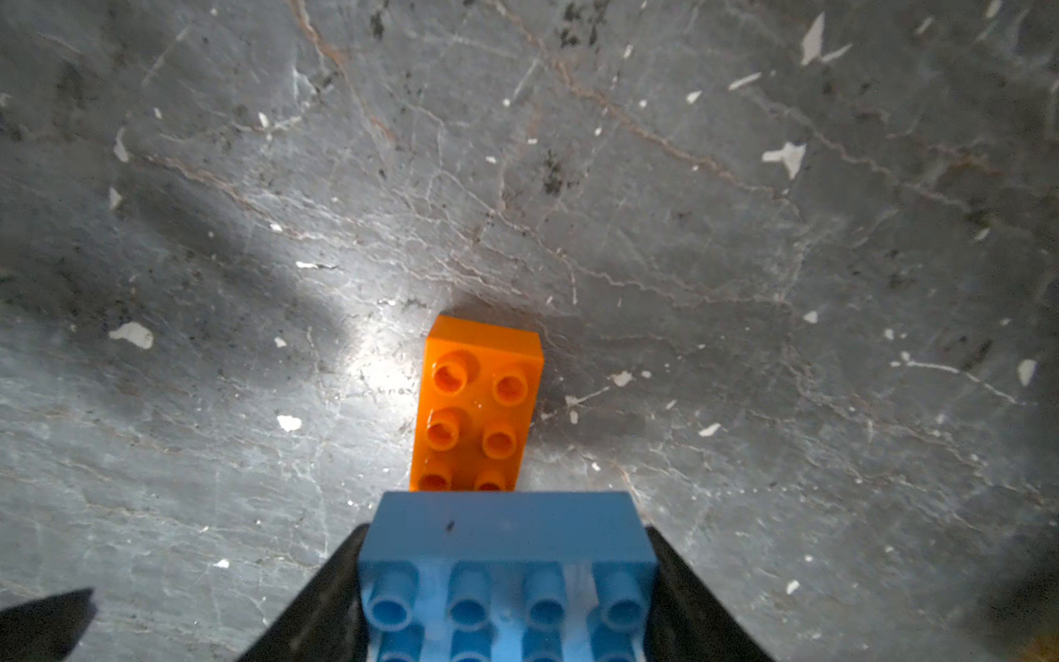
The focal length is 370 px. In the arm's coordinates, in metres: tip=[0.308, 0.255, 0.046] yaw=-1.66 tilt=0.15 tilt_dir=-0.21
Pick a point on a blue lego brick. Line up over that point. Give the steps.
Blue lego brick: at (498, 575)
Where the gripper would land: (514, 544)
Gap right in the image ≈ -0.004 m
Gap up in the image ≈ 0.010 m (measured parallel to the ground, though from here the point appears below the landing spot)
Image right, in the arm's axes = (cos(yaw), sin(yaw)) = (cos(-1.66), sin(-1.66)) = (-0.089, -0.996)
Image up, in the arm's axes = (-sin(yaw), cos(yaw)) = (0.996, -0.089)
Move = gap right · image right + gap up · image up = -0.004 · (-0.089, -0.996) + 0.010 · (0.996, -0.089) = (0.010, 0.003) m
New position = tip + move = (0.308, 0.255) + (0.010, 0.003) = (0.318, 0.258) m
Length of the move = √(0.010² + 0.003²) = 0.010 m
Lined up before the move (within 0.02 m)? 0.010 < 0.02, so yes
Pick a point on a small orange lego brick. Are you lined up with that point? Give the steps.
Small orange lego brick: at (483, 362)
Where the gripper would land: (514, 544)
Gap right in the image ≈ -0.009 m
Gap up in the image ≈ 0.040 m
Image right, in the arm's axes = (cos(yaw), sin(yaw)) = (cos(-1.66), sin(-1.66)) = (-0.089, -0.996)
Image up, in the arm's axes = (-sin(yaw), cos(yaw)) = (0.996, -0.089)
Move = gap right · image right + gap up · image up = -0.009 · (-0.089, -0.996) + 0.040 · (0.996, -0.089) = (0.041, 0.005) m
New position = tip + move = (0.308, 0.255) + (0.041, 0.005) = (0.349, 0.260) m
Length of the move = √(0.041² + 0.005²) = 0.041 m
Lined up (within 0.02 m)? 0.041 ≥ 0.02, so no
